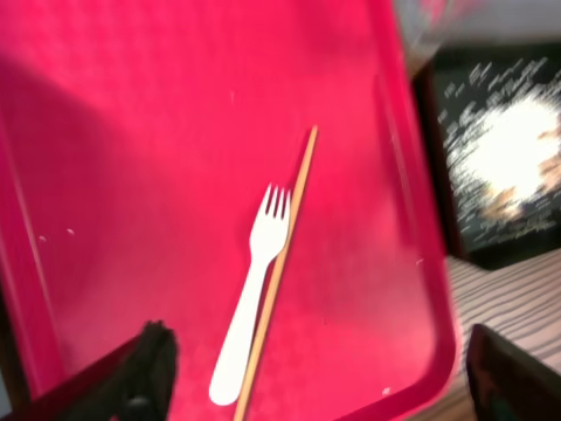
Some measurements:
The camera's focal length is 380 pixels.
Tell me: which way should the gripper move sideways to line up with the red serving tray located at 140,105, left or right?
left
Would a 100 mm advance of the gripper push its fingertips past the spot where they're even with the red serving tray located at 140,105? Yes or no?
no
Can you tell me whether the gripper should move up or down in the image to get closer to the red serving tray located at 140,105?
up
